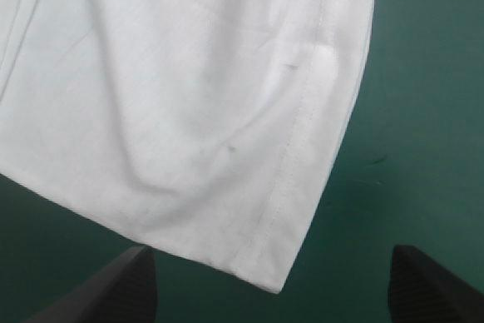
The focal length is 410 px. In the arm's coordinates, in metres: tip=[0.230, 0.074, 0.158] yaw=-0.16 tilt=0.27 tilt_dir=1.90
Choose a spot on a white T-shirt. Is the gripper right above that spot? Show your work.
White T-shirt: at (178, 115)
Spot straight below the gripper: (289, 211)
Gap right in the picture: about -0.056 m
Gap up in the picture: about 0.047 m
Picture right, in the arm's axes = (cos(yaw), sin(yaw)) = (cos(-0.16), sin(-0.16)) = (0.987, -0.159)
Picture up, in the arm's axes = (-sin(yaw), cos(yaw)) = (0.159, 0.987)
Move = gap right * picture right + gap up * picture up = -0.056 * (0.987, -0.159) + 0.047 * (0.159, 0.987) = (-0.048, 0.055) m
Target = tip + move = (0.230, 0.074) + (-0.048, 0.055) = (0.182, 0.129) m
Length of the move = sqrt((-0.048)^2 + 0.055^2) = 0.073 m
Lined up (within 0.02 m)? 0.073 >= 0.02, so no
